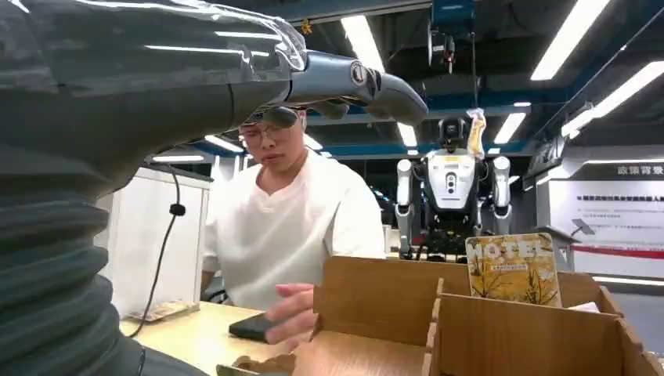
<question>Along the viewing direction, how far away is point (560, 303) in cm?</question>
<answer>19.6 cm</answer>
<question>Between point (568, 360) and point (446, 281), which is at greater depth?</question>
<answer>point (446, 281)</answer>
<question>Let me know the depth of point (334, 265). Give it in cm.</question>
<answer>25.9 cm</answer>
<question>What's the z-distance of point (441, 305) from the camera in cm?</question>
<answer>20.4 cm</answer>
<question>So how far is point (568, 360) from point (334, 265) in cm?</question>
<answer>15.0 cm</answer>
